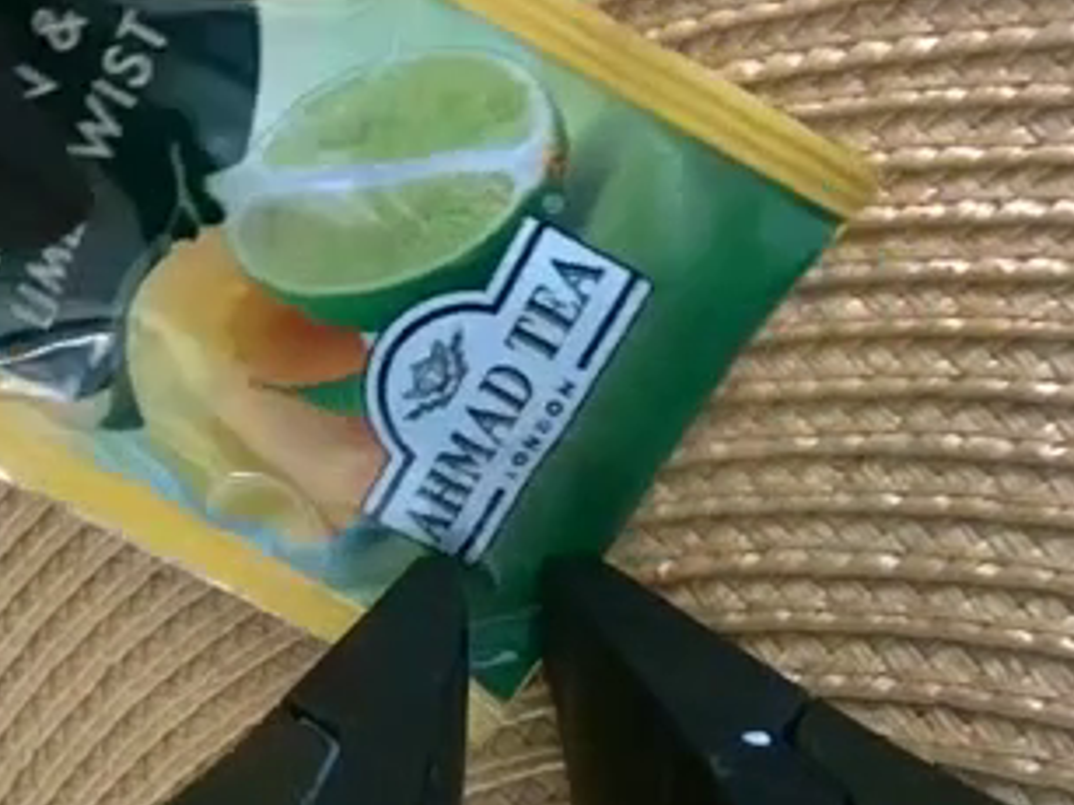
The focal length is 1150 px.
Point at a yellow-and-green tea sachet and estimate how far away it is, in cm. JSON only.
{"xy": [358, 187], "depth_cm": 8.8}
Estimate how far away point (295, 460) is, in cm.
9.6
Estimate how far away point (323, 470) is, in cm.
9.6
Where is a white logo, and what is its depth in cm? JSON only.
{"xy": [509, 383], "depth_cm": 9.2}
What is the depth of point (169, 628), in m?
0.12
